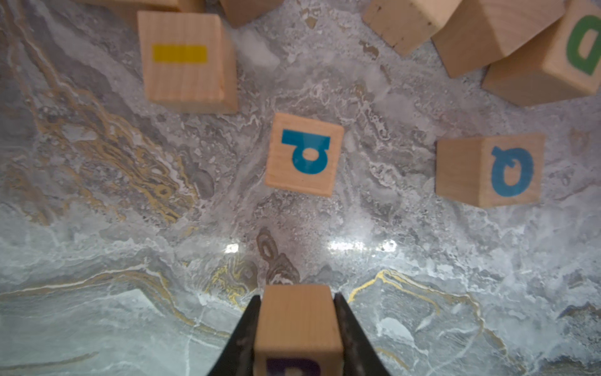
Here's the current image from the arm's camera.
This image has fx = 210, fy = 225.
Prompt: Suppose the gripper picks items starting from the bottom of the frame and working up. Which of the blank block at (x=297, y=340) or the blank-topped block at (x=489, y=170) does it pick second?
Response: the blank-topped block

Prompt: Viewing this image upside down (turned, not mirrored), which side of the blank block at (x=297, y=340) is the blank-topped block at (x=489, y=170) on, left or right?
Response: left

